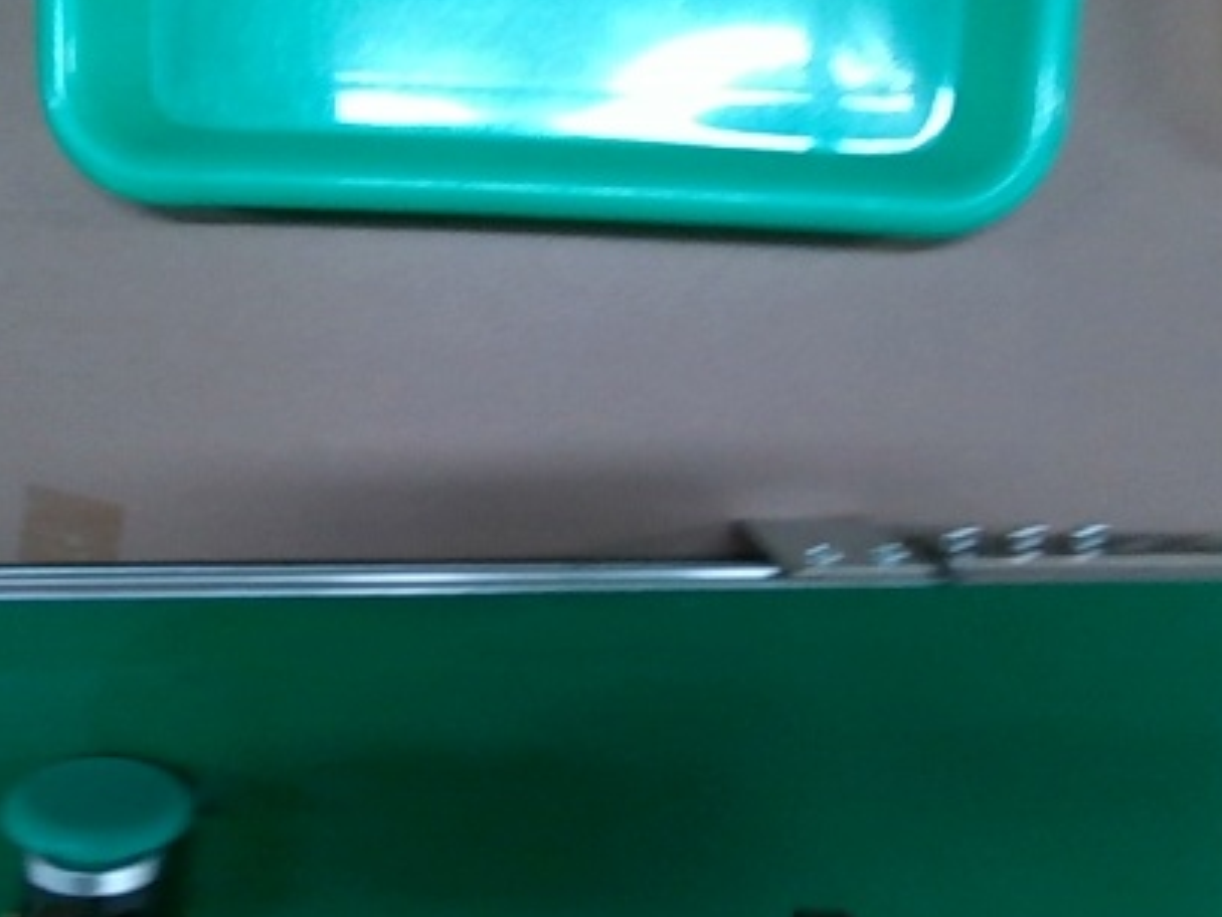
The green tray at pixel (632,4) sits 11.8 inches from the camera.
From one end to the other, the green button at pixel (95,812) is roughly 1.7 inches.
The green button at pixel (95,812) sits 10.4 inches from the camera.
